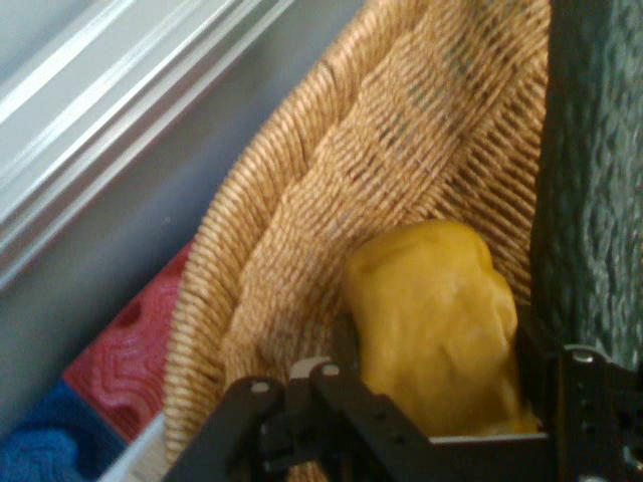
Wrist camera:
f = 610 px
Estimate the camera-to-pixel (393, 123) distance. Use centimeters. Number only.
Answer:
24.0
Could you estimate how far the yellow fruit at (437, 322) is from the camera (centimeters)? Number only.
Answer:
18.9
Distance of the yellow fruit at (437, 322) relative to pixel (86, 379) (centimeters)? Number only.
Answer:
37.8
